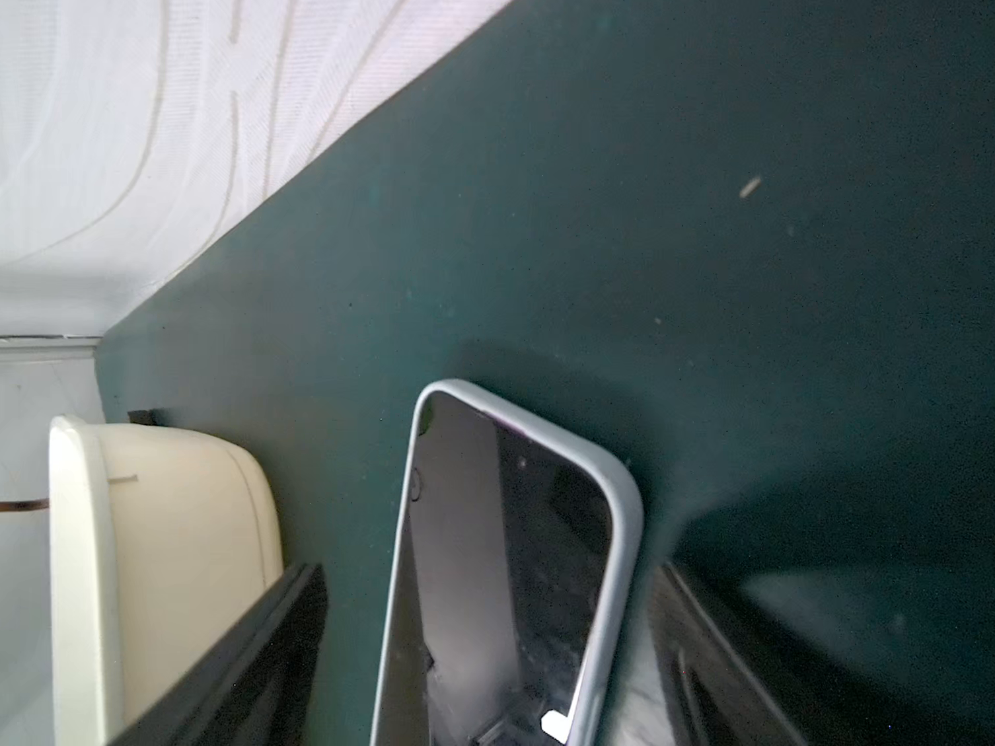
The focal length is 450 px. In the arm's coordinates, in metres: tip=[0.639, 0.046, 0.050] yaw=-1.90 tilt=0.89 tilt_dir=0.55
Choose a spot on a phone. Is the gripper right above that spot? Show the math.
Phone: pixel (518, 516)
Spot straight below the gripper: (544, 560)
Offset right in the picture: about -0.008 m
Offset up in the picture: about 0.008 m
Picture right, in the arm's axes = (cos(yaw), sin(yaw)) = (cos(-1.90), sin(-1.90)) = (-0.323, -0.946)
Picture up, in the arm's axes = (-sin(yaw), cos(yaw)) = (0.946, -0.323)
Move = offset right * picture right + offset up * picture up = -0.008 * (-0.323, -0.946) + 0.008 * (0.946, -0.323) = (0.010, 0.005) m
New position = tip + move = (0.639, 0.046) + (0.010, 0.005) = (0.649, 0.051) m
Length of the move = sqrt(0.010^2 + 0.005^2) = 0.011 m
Lined up (within 0.02 m)? 0.011 < 0.02, so yes
